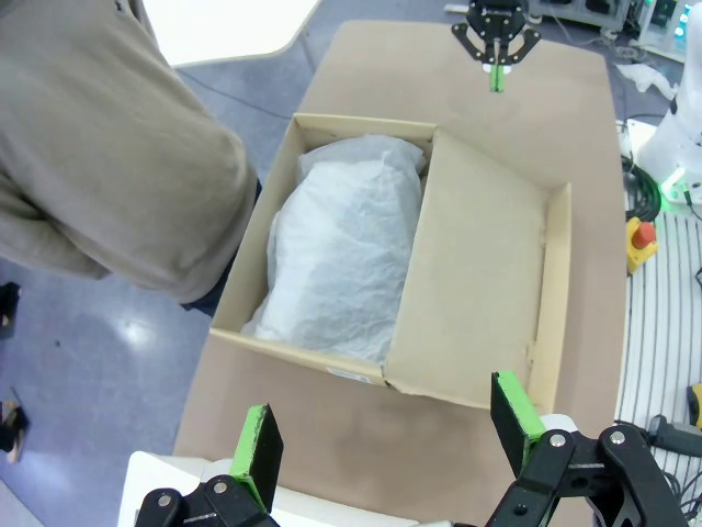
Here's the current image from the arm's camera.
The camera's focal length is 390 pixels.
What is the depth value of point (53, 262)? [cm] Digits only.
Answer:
39.7
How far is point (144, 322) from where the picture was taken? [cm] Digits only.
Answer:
159.3
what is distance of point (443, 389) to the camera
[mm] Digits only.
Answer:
397
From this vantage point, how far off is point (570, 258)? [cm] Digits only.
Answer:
51.6
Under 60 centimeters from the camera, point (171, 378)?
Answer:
no
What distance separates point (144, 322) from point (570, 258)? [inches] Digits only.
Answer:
66.0
